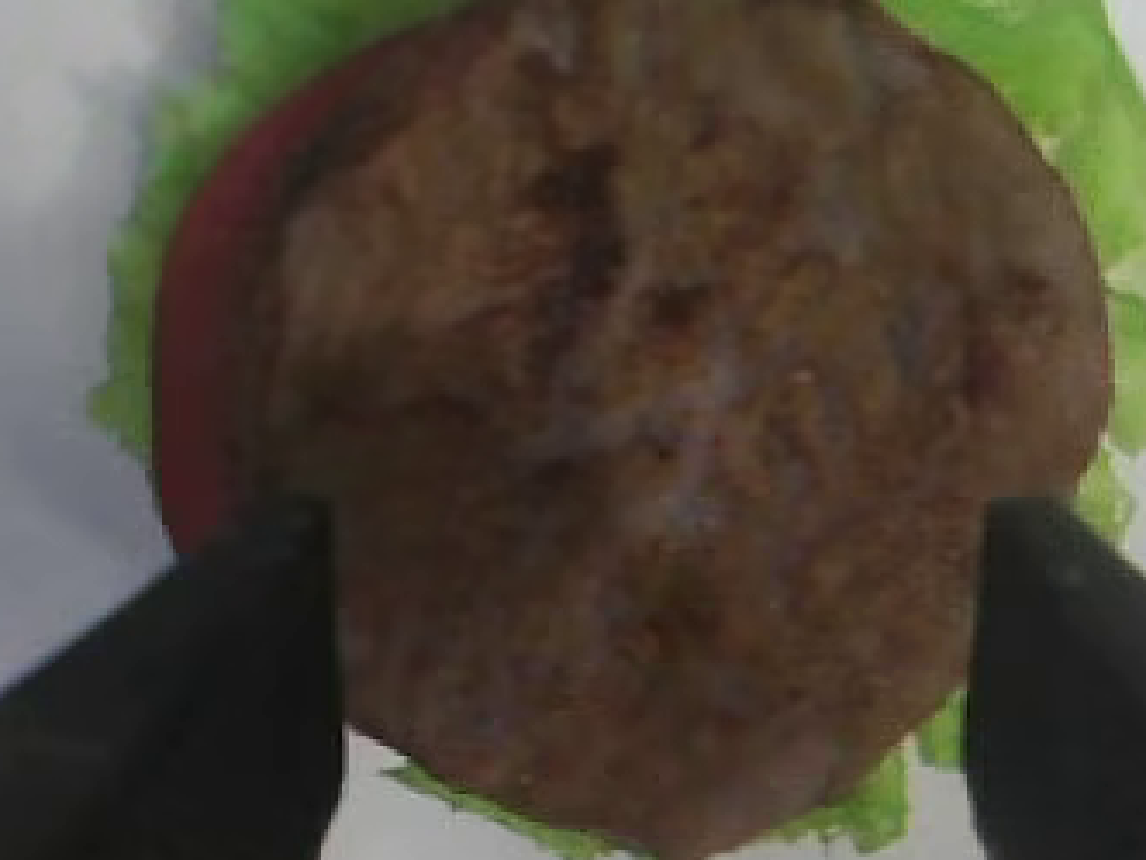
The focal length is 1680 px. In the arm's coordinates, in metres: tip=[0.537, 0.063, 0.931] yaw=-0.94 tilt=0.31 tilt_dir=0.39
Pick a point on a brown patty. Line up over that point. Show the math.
Brown patty: pixel (678, 295)
Spot straight below the gripper: (626, 495)
Offset right in the picture ≈ 0.006 m
Offset up in the picture ≈ 0.019 m
Picture right, in the arm's axes = (cos(yaw), sin(yaw)) = (cos(-0.94), sin(-0.94)) = (0.590, -0.808)
Picture up, in the arm's axes = (-sin(yaw), cos(yaw)) = (0.808, 0.590)
Move = offset right × picture right + offset up × picture up = 0.006 × (0.590, -0.808) + 0.019 × (0.808, 0.590) = (0.019, 0.006) m
Target = tip + move = (0.537, 0.063) + (0.019, 0.006) = (0.556, 0.069) m
Distance to move = √(0.019² + 0.006²) = 0.01992 m
Lined up already (within 0.02 m)? 0.01992 < 0.02, so yes
